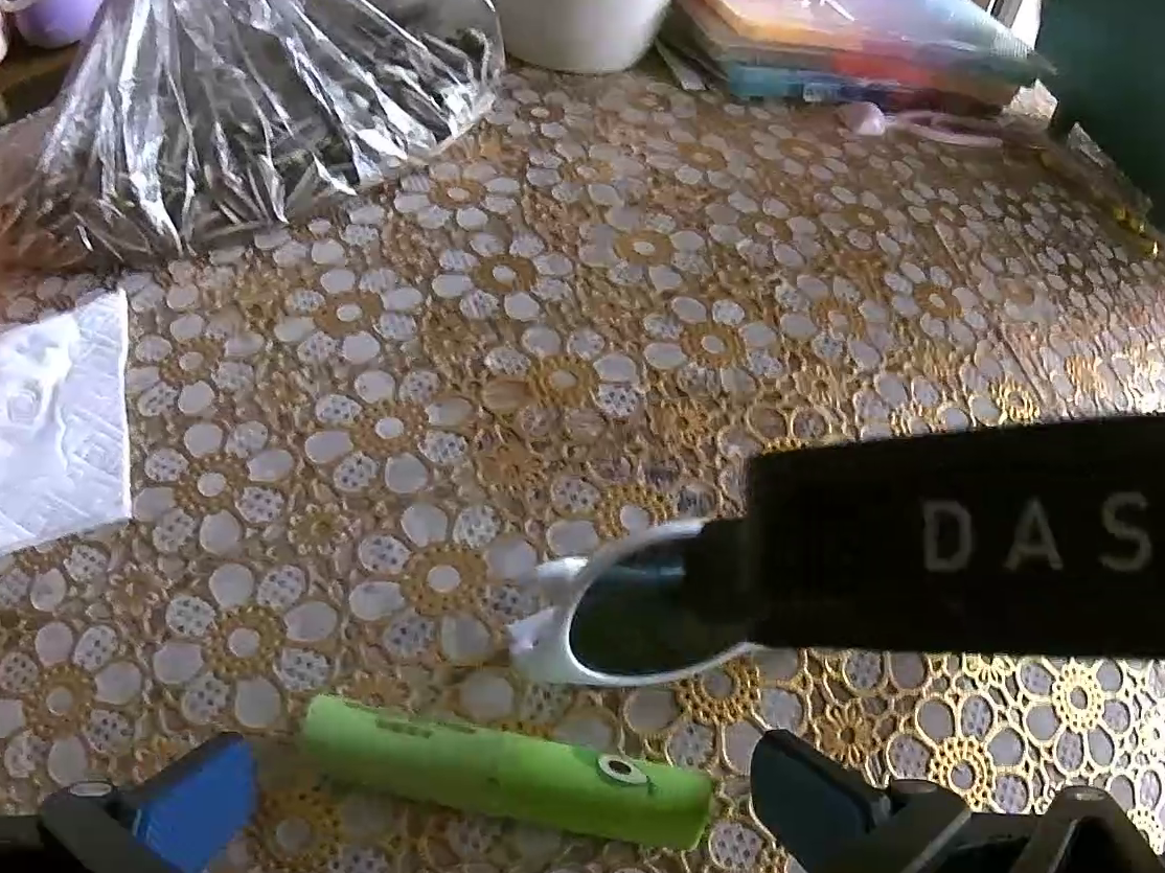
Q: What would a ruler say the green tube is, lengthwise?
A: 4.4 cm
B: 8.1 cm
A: B
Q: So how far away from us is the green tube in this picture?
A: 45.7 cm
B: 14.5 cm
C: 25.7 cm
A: B
